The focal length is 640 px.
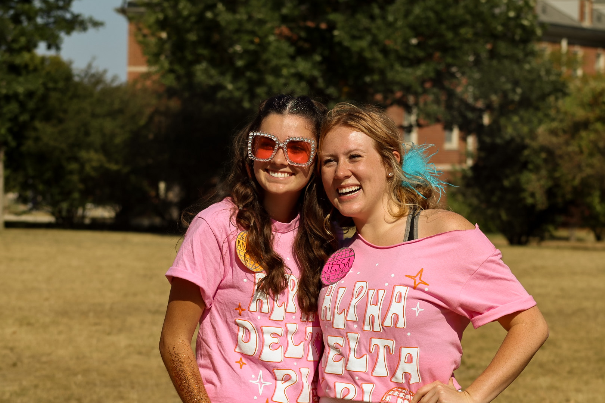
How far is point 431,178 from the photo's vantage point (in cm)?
264

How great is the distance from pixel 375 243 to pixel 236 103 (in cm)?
2366

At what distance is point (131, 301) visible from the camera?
10906mm

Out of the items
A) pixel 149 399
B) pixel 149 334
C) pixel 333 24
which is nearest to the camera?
pixel 149 399

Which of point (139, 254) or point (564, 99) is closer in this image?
point (139, 254)

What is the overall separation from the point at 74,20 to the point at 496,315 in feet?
90.0

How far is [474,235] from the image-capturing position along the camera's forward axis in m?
2.30

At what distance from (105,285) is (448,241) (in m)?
11.2

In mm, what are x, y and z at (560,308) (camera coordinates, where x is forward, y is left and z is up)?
(11164, -4482, -1857)

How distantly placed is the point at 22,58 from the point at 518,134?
67.0 ft

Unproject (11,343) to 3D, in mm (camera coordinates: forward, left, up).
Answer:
(7930, 3589, -1756)

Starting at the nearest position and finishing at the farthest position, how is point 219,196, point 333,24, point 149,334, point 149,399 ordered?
point 219,196 → point 149,399 → point 149,334 → point 333,24

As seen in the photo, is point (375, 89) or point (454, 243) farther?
point (375, 89)

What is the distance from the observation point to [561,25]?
4844 centimetres

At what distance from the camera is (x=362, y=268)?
7.89ft

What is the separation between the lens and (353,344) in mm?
2299

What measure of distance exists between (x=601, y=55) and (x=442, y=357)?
2213 inches

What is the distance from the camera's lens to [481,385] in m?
2.18

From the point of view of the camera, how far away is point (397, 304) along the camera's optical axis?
2258 millimetres

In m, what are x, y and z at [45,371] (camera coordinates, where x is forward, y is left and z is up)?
(6.89, 2.75, -1.83)

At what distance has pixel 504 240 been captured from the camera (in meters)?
32.9

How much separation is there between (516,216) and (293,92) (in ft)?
44.8

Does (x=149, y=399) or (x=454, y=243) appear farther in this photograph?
(x=149, y=399)
